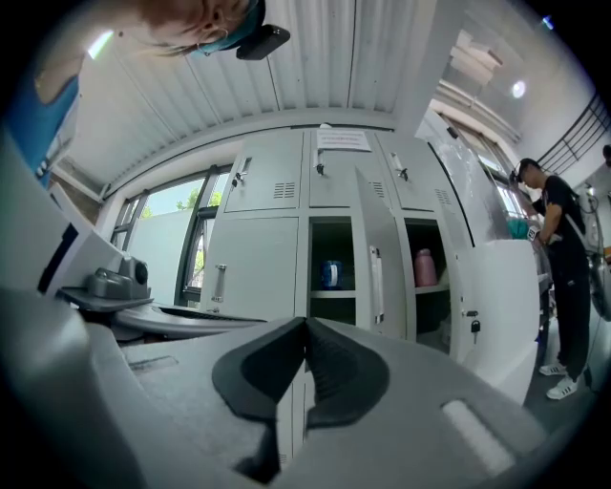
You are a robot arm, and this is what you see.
What's nearer the camera in this picture, the blue mug located at <330, 273> or point <220, 151>? Answer in JSON.
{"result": "blue mug located at <330, 273>"}
Find out if point <293, 282> is farther than 32 inches from the camera
Answer in JSON.
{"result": false}
Let me know the depth of the pink bottle located at <424, 267>. Use inches. Answer in JSON.
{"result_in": 16.1}
Is point <263, 125> out past 88 inches from the camera? Answer in JSON.
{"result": false}
How far back from the lens is point <222, 141>, in inches? Answer in JSON.
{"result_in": 51.0}
Let me know the depth of point <410, 323>. Use inches. Answer in JSON.
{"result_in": 11.7}
Tell me whether point <378, 211> is closer to the camera than point <330, 214>. Answer in JSON.
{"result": true}
If you stretched a string from the blue mug located at <330, 273> straight to the pink bottle located at <424, 267>, how long would it be, in inches? Answer in JSON.
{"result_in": 13.0}
